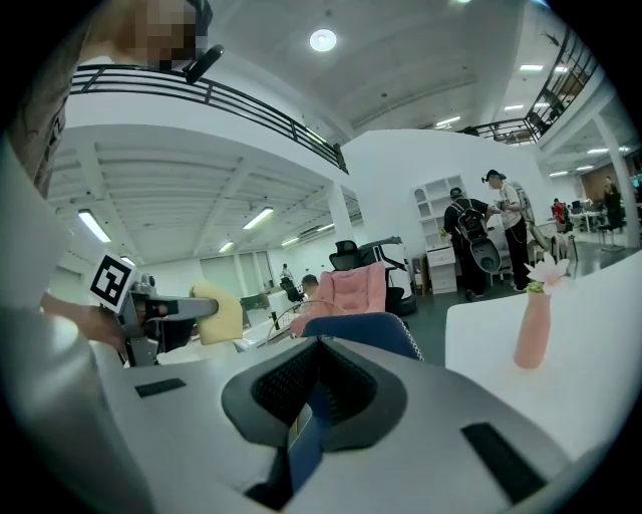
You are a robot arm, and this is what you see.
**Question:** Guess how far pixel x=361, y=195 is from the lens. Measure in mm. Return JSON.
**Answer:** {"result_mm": 3190}

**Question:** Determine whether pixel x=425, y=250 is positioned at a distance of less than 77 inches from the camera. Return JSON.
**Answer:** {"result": false}

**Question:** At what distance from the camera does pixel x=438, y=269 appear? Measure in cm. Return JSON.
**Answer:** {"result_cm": 203.4}

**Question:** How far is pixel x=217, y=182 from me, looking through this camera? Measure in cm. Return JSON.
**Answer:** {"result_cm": 195.6}

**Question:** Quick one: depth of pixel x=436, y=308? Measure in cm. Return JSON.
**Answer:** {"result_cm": 168.9}

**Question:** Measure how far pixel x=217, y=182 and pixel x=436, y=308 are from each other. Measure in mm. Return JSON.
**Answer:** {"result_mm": 3714}

